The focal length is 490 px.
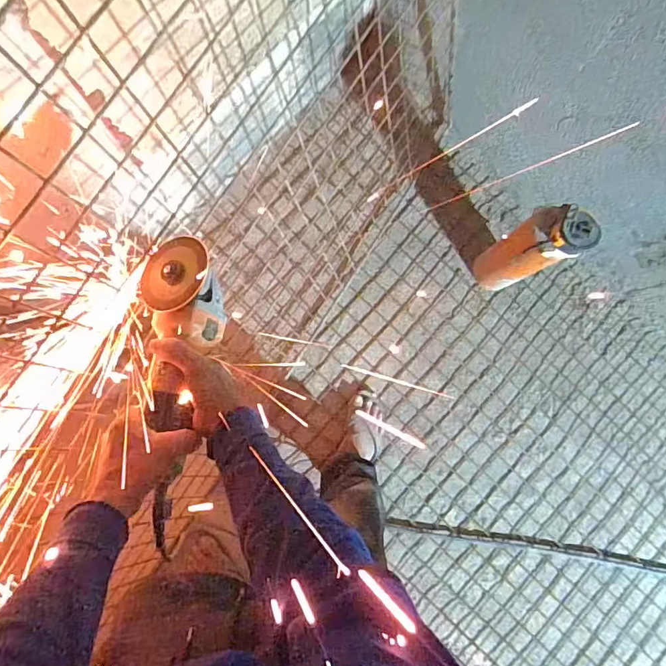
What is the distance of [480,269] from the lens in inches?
51.60

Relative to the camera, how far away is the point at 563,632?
1.242m

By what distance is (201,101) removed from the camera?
0.934m

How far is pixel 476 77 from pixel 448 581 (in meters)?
1.231

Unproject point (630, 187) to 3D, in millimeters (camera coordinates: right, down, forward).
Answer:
(633, -309, 1033)

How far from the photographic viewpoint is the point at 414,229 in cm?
131.4

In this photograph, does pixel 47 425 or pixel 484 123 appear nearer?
pixel 47 425

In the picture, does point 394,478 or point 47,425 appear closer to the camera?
point 47,425

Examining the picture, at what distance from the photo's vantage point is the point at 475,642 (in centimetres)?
123.8

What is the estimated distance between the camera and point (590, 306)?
51.56 inches

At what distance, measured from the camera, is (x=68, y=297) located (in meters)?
0.613

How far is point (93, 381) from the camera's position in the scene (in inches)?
24.02

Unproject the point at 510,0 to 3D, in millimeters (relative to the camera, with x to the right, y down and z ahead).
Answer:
(331, -620, 911)

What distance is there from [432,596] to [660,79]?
121.4cm

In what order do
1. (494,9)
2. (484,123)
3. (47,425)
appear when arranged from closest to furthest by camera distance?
(47,425), (494,9), (484,123)

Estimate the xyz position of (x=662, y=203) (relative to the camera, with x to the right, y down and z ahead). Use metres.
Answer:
(0.680, -0.267, 1.003)

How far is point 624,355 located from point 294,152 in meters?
1.040

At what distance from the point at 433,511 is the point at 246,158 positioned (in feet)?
3.400

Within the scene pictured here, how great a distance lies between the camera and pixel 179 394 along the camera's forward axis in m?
0.555

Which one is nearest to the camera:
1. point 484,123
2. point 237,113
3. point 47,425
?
point 47,425

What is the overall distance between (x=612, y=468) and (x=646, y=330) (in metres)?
0.380

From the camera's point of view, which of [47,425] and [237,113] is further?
[237,113]

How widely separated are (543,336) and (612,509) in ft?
1.611
